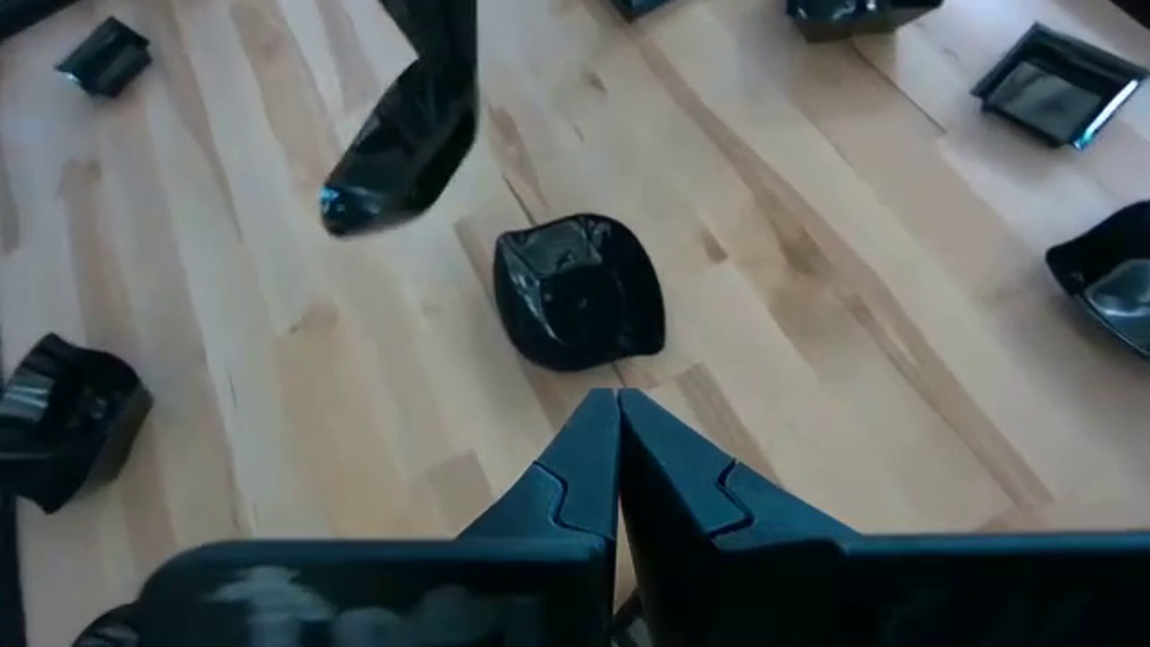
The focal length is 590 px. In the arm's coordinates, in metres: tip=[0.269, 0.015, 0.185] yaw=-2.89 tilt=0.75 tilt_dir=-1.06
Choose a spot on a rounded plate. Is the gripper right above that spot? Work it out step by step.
Rounded plate: at (579, 293)
Going straight down, the gripper lands at: (687, 495)
Error right in the picture ≈ -0.047 m
Error up in the picture ≈ 0.100 m
Picture right, in the arm's axes = (cos(yaw), sin(yaw)) = (cos(-2.89), sin(-2.89)) = (-0.969, -0.249)
Picture up, in the arm's axes = (-sin(yaw), cos(yaw)) = (0.249, -0.969)
Move = error right × picture right + error up × picture up = -0.047 × (-0.969, -0.249) + 0.100 × (0.249, -0.969) = (0.070, -0.085) m
Target = tip + move = (0.269, 0.015) + (0.070, -0.085) = (0.339, -0.070) m
Length of the move = √(0.070² + (-0.085)²) = 0.110 m
Lined up (within 0.02 m)? 0.110 ≥ 0.02, so no
